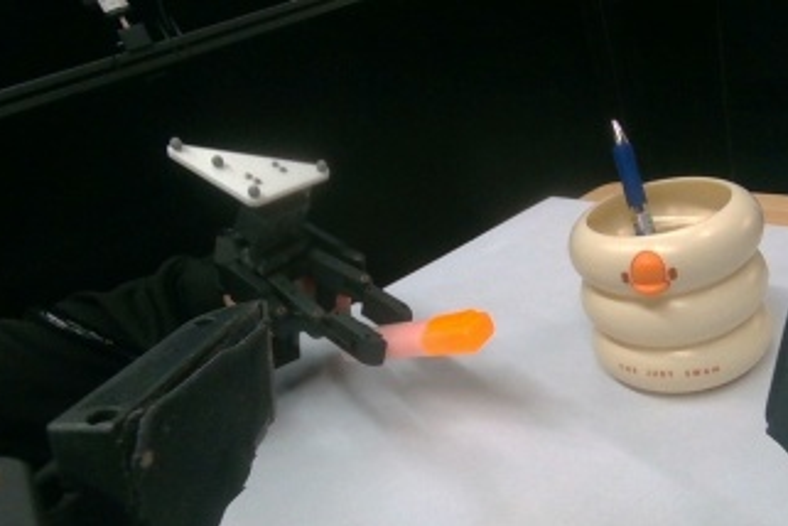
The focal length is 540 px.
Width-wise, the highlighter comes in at 0.023 meters.
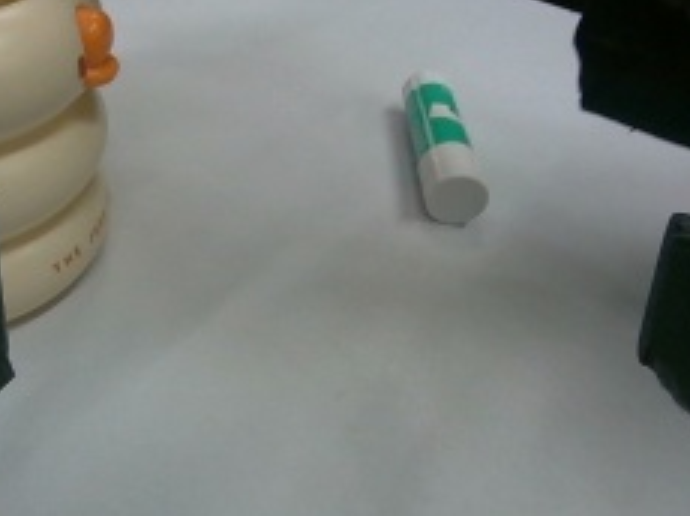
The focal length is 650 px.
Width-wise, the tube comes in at 0.024 meters.
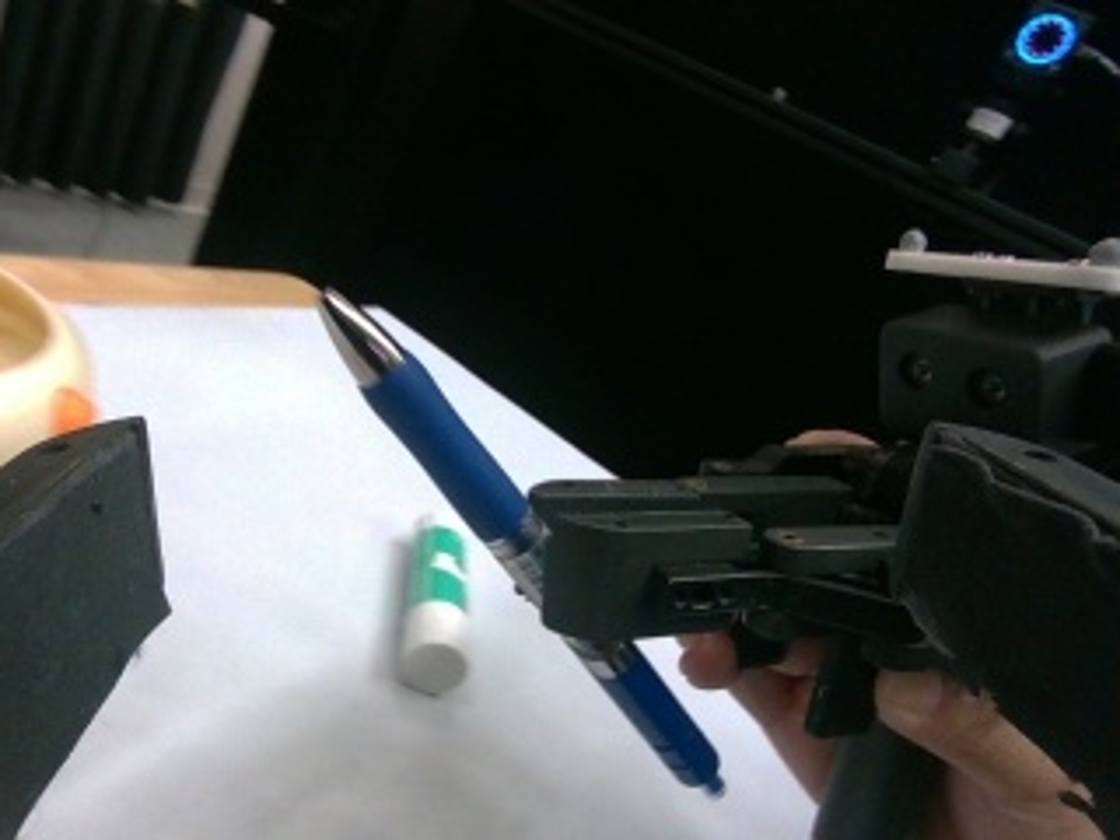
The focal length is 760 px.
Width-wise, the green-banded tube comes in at 0.027 meters.
